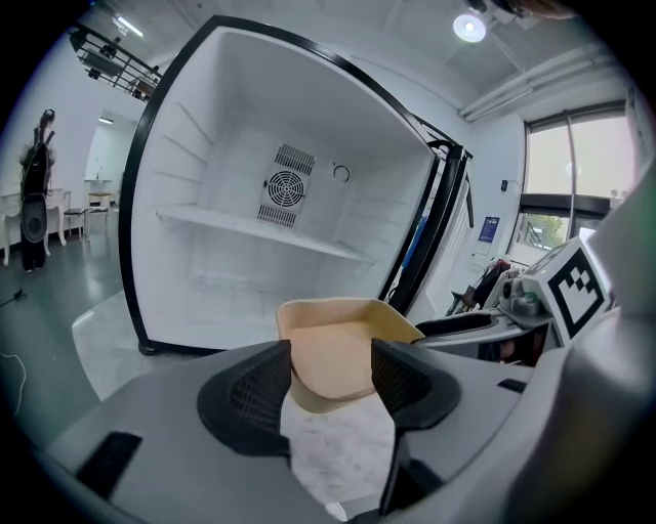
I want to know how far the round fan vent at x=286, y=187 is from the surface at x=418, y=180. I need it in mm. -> Approximately 270mm.
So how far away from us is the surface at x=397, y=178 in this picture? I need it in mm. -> Approximately 275mm.
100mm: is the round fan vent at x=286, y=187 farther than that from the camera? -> yes
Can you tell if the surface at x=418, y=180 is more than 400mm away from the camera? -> no
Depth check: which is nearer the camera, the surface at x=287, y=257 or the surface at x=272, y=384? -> Should be the surface at x=272, y=384.
